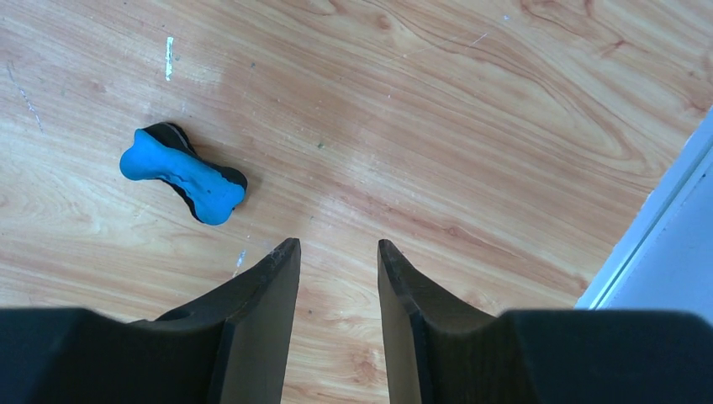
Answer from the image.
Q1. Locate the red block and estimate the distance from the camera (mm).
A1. I'd need a view that shows the red block, and this one doesn't.

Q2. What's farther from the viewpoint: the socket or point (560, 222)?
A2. I'd need a view that shows the socket, and this one doesn't.

